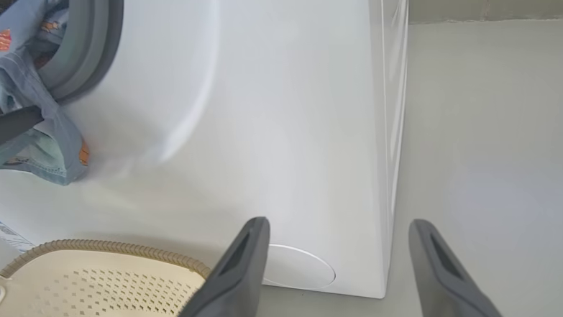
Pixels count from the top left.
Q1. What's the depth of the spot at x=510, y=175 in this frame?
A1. Roughly 47.5 centimeters

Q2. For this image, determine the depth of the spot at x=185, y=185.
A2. Roughly 30.4 centimeters

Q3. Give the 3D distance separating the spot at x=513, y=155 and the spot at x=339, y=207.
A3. Roughly 39.2 centimeters

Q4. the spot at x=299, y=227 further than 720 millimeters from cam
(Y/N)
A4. N

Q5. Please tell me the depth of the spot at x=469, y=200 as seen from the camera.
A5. Roughly 46.1 centimeters

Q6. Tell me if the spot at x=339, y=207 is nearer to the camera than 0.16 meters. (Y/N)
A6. N

